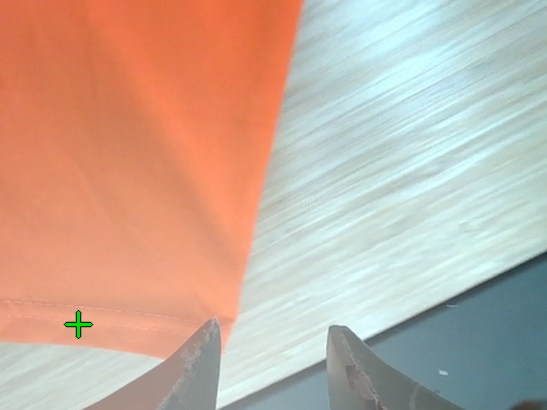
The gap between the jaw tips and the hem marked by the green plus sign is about 10 centimetres.
